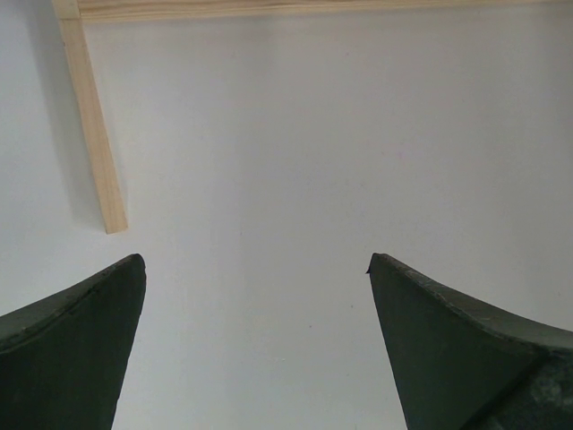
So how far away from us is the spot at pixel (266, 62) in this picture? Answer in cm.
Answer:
28.2 cm.
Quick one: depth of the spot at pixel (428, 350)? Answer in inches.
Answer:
4.0 in.
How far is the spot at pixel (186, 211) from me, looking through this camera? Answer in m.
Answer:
0.256 m.
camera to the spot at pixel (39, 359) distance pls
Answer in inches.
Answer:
3.0 in.
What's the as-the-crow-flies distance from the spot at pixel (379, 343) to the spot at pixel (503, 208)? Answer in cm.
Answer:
17.7 cm.
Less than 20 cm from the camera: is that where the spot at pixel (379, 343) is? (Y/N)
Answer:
N.
